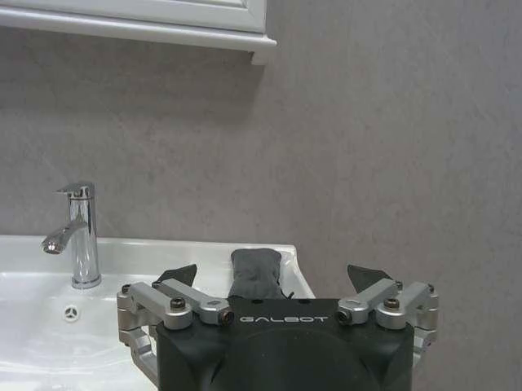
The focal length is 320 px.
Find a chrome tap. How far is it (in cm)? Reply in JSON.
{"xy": [78, 231], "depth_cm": 54.4}
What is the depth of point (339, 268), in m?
0.709
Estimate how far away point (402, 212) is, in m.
0.698
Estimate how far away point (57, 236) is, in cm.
46.8
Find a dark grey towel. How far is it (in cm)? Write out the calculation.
Location: (256, 265)
Opposite edges: (233, 273), (279, 273)
Apparent size = 279 - 233 = 46 px
Real size ≈ 8.1 cm
Depth = focal length × real size / apparent size = 320 × 8.1 / 46 = 56.3 cm
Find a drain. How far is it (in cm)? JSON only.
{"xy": [71, 313], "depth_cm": 52.9}
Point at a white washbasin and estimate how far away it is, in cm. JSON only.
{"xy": [60, 345], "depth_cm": 52.1}
